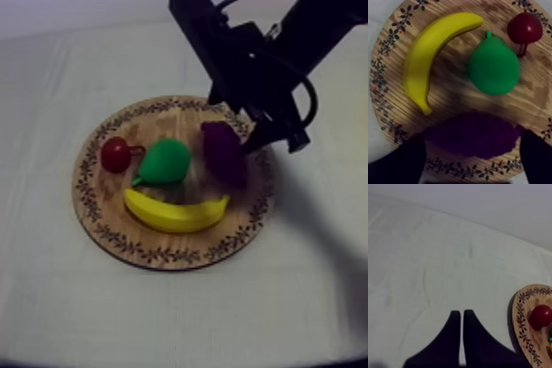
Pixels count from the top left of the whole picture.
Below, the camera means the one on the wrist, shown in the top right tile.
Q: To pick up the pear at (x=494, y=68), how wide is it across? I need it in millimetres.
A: 64 mm
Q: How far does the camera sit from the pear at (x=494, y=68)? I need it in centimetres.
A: 21.5 cm
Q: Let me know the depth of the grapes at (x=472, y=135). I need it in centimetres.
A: 20.9 cm
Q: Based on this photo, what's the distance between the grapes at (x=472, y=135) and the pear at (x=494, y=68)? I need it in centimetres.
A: 7.9 cm
